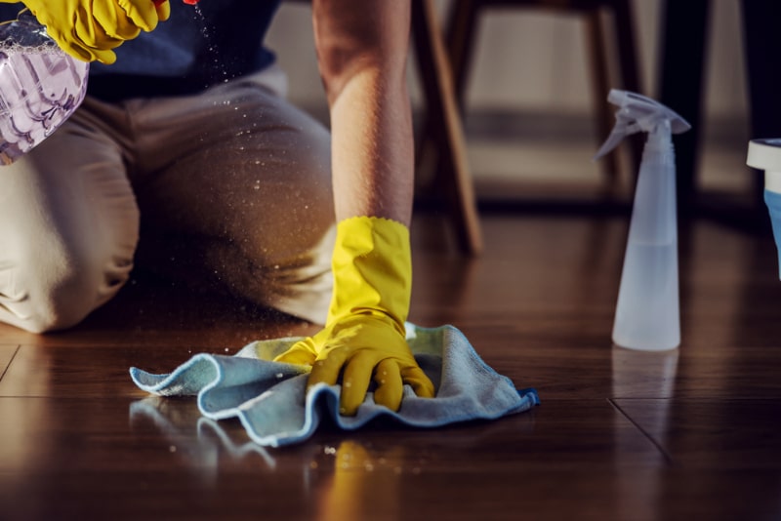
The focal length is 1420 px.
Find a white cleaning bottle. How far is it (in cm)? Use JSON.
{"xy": [648, 228], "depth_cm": 141.5}
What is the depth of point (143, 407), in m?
1.203
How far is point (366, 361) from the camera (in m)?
1.207
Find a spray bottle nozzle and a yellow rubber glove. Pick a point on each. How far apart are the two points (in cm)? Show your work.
Spray bottle nozzle: pixel (638, 118), depth ≈ 139.8 cm
Yellow rubber glove: pixel (366, 318), depth ≈ 128.3 cm
Offset in the image plane ≈ 33.0 cm
Depth offset = 139.8 - 128.3 = 11.5 cm
Total distance = √(offset in the image plane² + depth offset²) = √(33.0² + 11.5²) = 34.9 cm
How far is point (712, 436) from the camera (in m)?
1.178
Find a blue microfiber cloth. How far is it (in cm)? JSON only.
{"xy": [303, 411], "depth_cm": 116.3}
